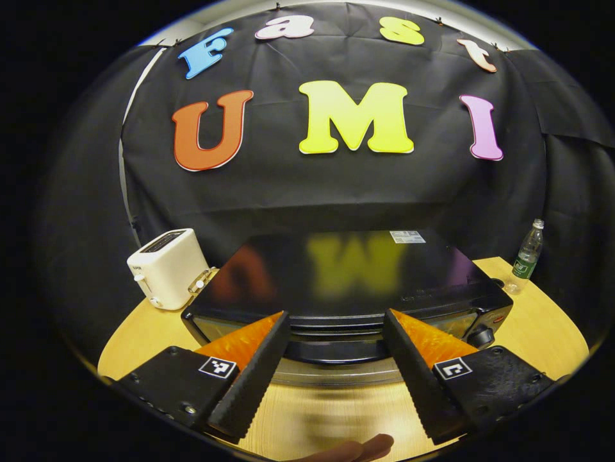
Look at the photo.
<question>From the camera's point of view, is the point at x=350, y=271 more than 8 cm away?</question>
<answer>Yes</answer>
<question>Camera distance of the point at x=407, y=367? Give it in centimetres.</question>
<answer>7.4 cm</answer>
<question>Kindly provide the distance between the point at x=192, y=123 and the point at x=350, y=271. Give it in centimetres.</question>
<answer>68.2 cm</answer>
<question>How far is the point at x=349, y=131 from where the picture was taken? Give it in centimetres.</question>
<answer>48.9 cm</answer>
<question>How far into the scene is the point at x=253, y=191, counting from the camera? Give it in centimetres.</question>
<answer>55.7 cm</answer>
